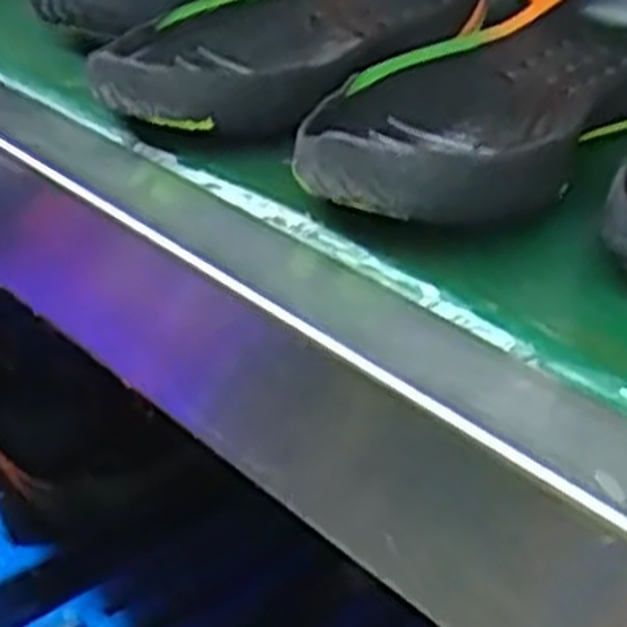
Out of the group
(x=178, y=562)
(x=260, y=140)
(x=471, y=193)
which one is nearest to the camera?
(x=471, y=193)

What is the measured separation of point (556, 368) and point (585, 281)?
0.056 metres

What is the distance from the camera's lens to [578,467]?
0.297 meters

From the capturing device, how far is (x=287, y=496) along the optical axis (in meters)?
0.387

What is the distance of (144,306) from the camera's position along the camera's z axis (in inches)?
16.52

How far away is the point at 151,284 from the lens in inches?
16.16

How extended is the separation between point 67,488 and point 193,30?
424mm

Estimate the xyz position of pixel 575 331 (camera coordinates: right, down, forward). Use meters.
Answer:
(0.083, 0.005, 0.359)

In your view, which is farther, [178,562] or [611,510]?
[178,562]

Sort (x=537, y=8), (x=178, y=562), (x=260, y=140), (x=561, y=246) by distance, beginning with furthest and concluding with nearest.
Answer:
(x=178, y=562)
(x=537, y=8)
(x=260, y=140)
(x=561, y=246)

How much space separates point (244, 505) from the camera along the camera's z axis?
0.792 meters

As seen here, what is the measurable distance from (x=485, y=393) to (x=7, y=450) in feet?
1.964

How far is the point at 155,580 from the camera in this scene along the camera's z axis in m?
0.798

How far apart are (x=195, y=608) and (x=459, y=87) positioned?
1.484ft

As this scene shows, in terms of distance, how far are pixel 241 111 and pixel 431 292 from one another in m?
0.121

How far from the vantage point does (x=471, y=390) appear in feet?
1.073

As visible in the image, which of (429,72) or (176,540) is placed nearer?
(429,72)

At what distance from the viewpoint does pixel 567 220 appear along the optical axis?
41.6 cm

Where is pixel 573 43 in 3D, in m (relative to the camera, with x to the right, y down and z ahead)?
(0.122, -0.127, 0.525)

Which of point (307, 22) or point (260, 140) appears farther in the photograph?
point (307, 22)

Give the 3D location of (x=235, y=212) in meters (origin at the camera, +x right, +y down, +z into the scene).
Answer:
(-0.031, -0.040, 0.437)

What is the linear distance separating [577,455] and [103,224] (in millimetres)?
203

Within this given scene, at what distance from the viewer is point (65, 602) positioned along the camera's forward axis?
2.672 feet
